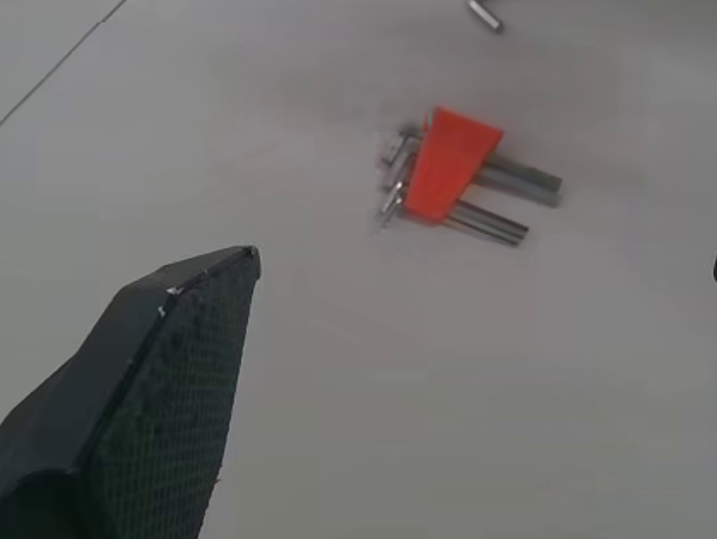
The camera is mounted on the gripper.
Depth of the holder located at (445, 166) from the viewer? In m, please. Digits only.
0.245

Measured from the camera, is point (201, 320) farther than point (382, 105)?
No.

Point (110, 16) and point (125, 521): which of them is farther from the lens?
point (110, 16)

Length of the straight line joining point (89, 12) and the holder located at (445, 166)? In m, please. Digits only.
0.184

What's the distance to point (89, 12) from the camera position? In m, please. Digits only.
0.310

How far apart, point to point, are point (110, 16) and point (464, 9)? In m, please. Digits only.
0.161

